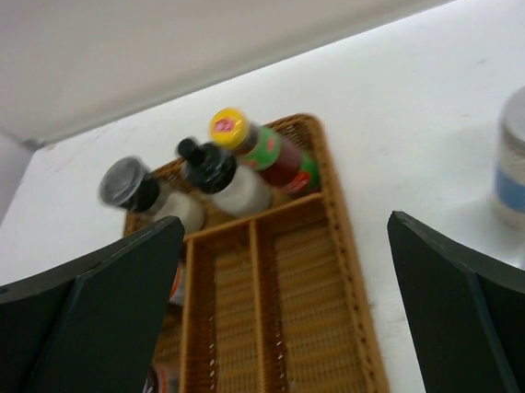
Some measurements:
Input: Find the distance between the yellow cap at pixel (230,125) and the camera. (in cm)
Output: 29.7cm
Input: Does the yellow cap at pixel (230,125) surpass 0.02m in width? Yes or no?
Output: Yes
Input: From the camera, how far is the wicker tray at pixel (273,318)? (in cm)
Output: 37.2cm
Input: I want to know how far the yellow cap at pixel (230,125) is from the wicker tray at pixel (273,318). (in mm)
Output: 205mm
